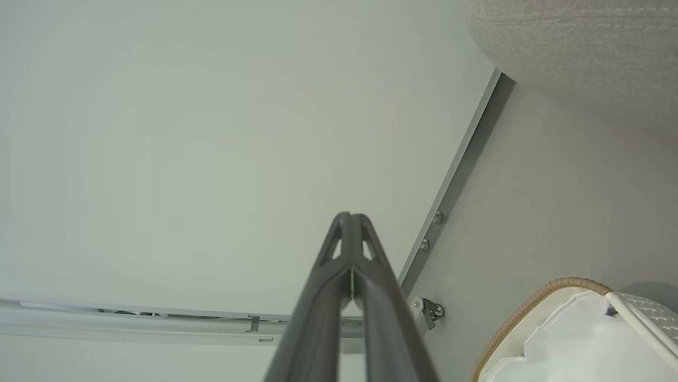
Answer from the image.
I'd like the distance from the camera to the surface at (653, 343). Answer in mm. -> I'd say 241 mm.
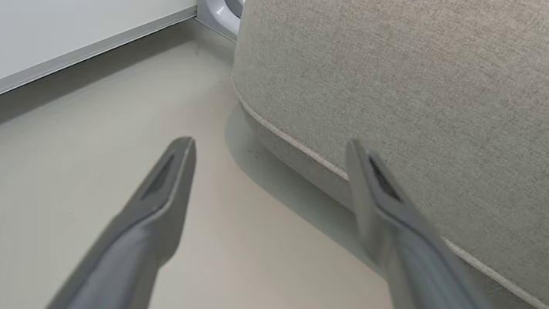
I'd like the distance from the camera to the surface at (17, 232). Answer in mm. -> I'd say 395 mm.
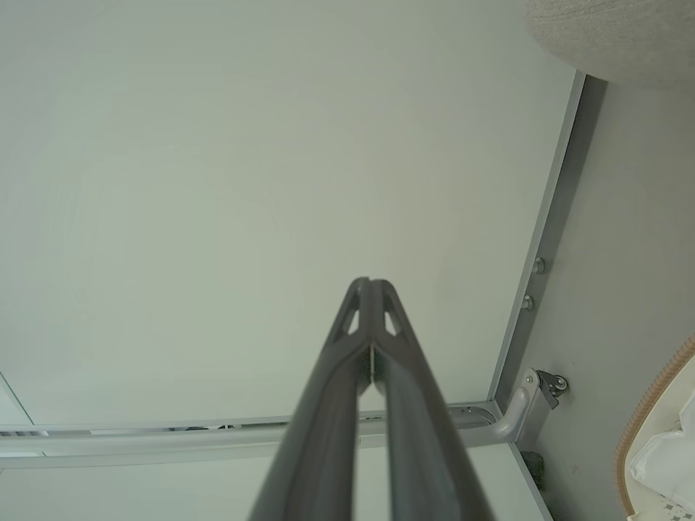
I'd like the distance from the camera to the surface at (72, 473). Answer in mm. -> I'd say 737 mm.
